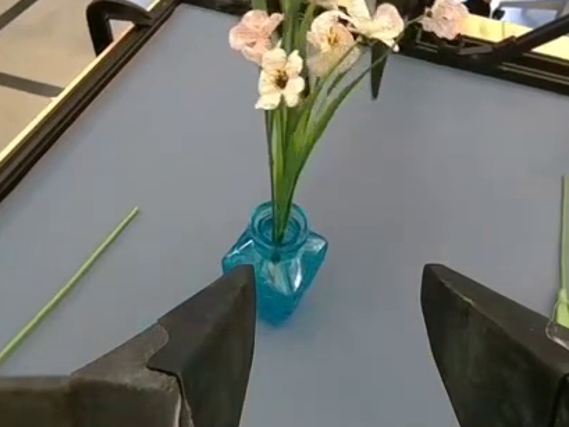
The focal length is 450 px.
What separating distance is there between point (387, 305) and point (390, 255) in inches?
2.37

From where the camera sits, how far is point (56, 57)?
2024 mm

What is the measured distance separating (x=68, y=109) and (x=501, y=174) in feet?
1.821

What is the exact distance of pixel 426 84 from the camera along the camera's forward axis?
67.9 centimetres

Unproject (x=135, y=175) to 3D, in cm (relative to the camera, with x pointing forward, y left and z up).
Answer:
(52.3, 17.1, 4.3)

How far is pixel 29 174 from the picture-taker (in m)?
0.513

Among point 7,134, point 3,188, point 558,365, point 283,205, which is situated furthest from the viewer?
point 7,134

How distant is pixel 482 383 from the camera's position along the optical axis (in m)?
0.078

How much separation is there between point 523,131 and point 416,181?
0.689 ft

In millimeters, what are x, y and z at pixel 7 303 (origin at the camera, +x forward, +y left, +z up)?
(416, 252, -82)

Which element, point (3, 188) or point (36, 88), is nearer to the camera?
point (3, 188)

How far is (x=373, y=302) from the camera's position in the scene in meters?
0.446

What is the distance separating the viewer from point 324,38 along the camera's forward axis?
0.255 meters

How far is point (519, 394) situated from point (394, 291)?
39.9 cm

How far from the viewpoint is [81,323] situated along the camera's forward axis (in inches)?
16.14

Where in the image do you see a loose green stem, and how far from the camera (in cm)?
[57,295], 42.3 cm

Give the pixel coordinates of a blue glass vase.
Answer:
(276, 267)

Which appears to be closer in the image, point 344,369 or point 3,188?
point 344,369

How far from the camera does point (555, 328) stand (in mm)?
71
